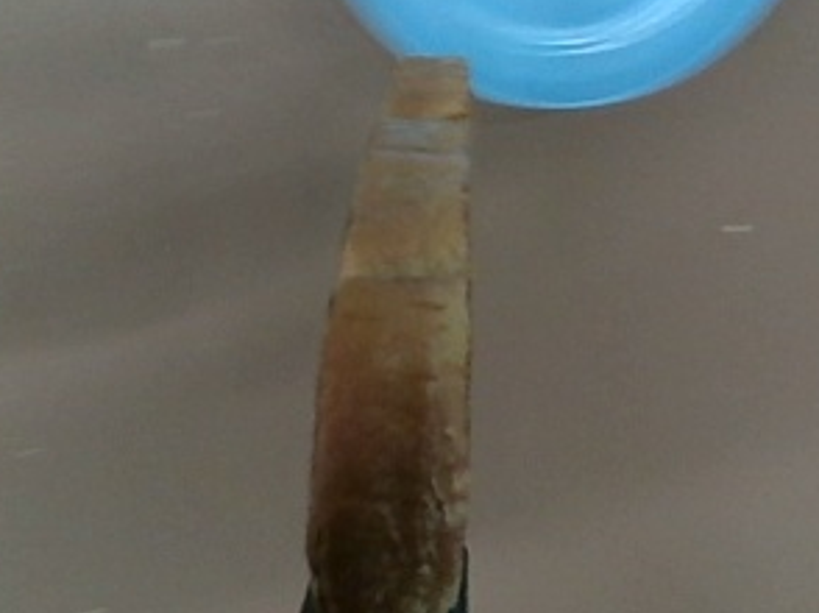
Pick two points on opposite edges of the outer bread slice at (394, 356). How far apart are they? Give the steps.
Physical size ≈ 1.8 cm
Edges: (325, 352), (467, 362)
Size in the image = √((467 - 325)² + (362 - 352)²) = 142 px
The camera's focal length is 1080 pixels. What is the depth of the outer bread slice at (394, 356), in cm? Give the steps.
Distance = focal length · physical size / size in the image = 1080 · 1.8 / 142 = 13.7 cm
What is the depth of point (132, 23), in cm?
44.9
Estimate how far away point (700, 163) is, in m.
0.50
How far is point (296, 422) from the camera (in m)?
0.53
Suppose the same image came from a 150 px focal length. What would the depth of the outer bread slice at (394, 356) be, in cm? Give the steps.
Distance = focal length · physical size / size in the image = 150 · 1.8 / 142 = 1.9 cm
